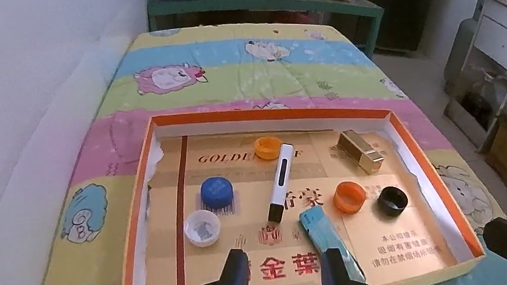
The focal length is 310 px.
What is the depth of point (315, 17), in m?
1.985
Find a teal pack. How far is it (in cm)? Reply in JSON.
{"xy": [324, 235], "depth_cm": 25.6}
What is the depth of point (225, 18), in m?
1.112
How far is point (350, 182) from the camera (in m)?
0.300
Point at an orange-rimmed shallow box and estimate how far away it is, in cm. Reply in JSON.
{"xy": [436, 178], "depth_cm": 30.2}
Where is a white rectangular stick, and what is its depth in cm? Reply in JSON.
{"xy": [279, 181], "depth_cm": 27.4}
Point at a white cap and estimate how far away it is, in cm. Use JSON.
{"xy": [202, 227], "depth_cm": 25.6}
